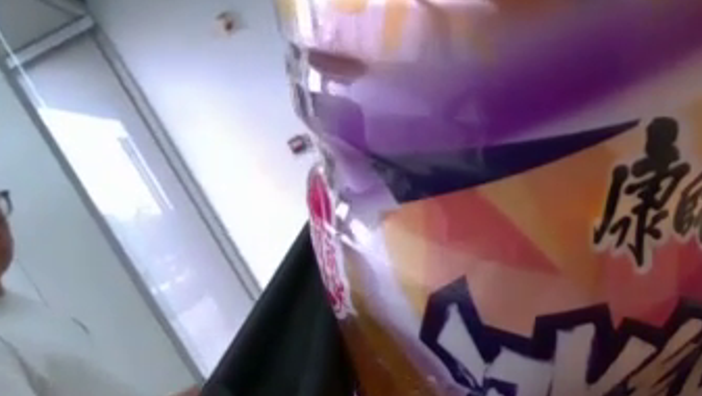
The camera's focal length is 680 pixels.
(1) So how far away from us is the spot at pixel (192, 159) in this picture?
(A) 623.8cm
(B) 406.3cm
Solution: B
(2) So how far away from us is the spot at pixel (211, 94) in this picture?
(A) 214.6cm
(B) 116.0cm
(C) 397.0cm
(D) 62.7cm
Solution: C
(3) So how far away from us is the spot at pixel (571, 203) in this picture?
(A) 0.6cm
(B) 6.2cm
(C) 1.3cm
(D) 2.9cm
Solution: B
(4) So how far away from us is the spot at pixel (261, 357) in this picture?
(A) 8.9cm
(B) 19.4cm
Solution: A
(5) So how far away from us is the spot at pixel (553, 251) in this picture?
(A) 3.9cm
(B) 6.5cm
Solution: B
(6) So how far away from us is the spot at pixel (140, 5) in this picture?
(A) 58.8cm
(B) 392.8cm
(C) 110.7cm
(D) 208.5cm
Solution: B
